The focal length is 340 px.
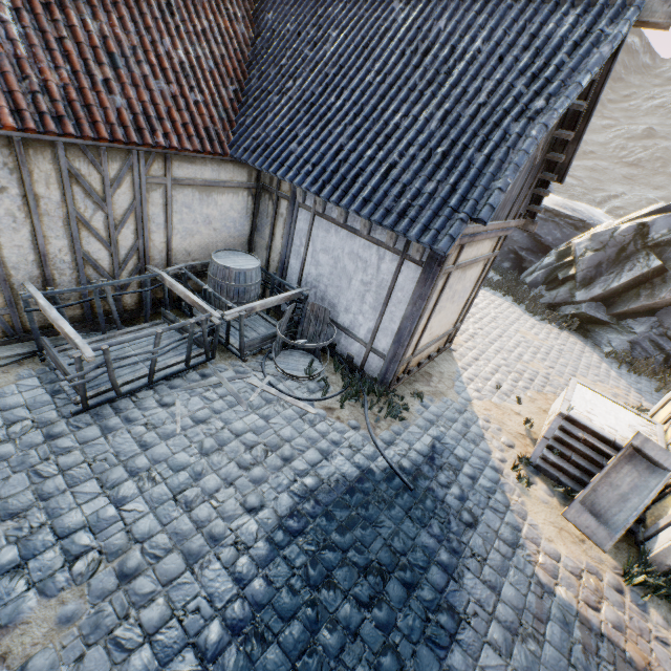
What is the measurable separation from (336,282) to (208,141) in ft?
10.4

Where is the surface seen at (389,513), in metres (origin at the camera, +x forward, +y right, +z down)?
(4.27, 0.69, 2.26)

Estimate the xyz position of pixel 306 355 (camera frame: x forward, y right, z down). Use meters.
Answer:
(6.54, -0.56, 0.40)

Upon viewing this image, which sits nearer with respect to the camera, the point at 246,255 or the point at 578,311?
the point at 246,255

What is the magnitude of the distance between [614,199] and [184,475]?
172ft

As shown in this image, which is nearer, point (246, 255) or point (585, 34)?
point (585, 34)

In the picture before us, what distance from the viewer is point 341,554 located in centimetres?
373

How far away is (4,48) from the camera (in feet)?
12.8

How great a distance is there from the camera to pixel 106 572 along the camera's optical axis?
3098 mm

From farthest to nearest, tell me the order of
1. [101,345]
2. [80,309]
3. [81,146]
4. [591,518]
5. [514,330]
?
1. [514,330]
2. [80,309]
3. [591,518]
4. [81,146]
5. [101,345]

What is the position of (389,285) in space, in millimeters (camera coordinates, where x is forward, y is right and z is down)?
(5500, 885, -816)

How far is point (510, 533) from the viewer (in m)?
4.46

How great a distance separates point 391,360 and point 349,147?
3.41m

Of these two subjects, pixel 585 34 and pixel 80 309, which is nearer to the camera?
pixel 585 34

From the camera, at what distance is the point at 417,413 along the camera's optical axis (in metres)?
5.97

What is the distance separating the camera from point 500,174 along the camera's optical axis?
3.94 meters

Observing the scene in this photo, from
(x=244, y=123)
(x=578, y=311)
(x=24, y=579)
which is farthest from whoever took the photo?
(x=578, y=311)

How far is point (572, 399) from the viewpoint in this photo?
621 cm

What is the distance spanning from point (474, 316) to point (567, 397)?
14.8 ft

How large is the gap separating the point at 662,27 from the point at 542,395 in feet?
20.2

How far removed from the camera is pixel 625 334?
1052cm

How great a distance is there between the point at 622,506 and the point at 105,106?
917 centimetres

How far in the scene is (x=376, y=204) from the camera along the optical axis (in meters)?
4.38
